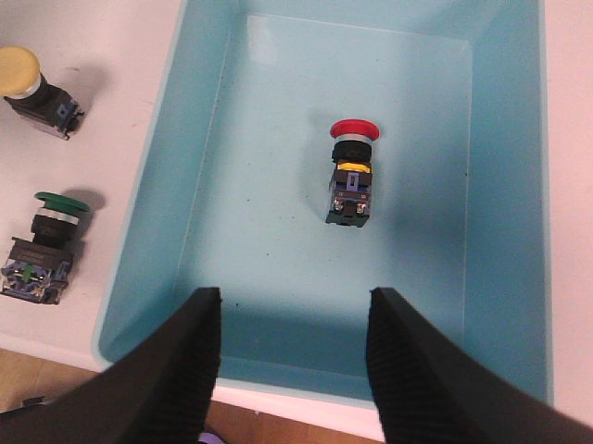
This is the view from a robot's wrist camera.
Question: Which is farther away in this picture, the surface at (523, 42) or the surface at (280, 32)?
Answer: The surface at (280, 32).

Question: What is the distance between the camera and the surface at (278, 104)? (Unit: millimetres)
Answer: 383mm.

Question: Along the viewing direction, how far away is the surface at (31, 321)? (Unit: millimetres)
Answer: 332mm.

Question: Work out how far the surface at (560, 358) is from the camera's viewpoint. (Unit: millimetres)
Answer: 337mm.

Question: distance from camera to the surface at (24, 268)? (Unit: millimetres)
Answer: 315mm.

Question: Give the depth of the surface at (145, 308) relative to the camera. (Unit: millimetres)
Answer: 290mm.

